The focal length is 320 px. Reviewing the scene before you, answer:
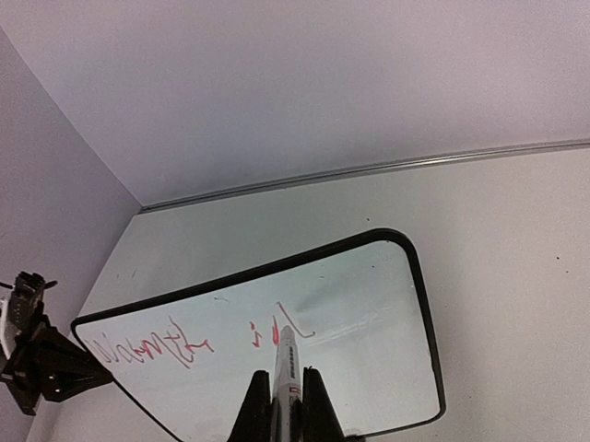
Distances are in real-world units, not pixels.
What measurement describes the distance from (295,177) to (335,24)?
0.308 m

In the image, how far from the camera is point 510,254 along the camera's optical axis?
32.2cm

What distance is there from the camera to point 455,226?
38.4cm

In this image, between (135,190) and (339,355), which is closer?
(339,355)

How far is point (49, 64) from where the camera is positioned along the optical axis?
51.5 centimetres

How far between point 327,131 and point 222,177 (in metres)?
0.266

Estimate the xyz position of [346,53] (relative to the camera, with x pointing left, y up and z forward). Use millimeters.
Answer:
(-85, 248, 417)

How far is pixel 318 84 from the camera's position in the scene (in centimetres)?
46.9

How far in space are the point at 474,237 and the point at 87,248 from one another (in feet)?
2.668

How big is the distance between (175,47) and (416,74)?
1.282 feet

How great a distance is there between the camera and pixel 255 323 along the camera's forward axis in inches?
7.85

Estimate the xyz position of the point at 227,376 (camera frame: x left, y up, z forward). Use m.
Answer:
(0.049, -0.122, 0.229)

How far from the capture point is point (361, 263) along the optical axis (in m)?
0.172

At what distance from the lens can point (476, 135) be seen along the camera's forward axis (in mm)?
459

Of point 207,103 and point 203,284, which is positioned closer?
point 203,284

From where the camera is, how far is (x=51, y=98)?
1.943 ft

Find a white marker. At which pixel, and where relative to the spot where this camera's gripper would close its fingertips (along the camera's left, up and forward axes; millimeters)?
(287, 368), offset (3, -3, 16)

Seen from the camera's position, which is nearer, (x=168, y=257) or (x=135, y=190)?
(x=168, y=257)
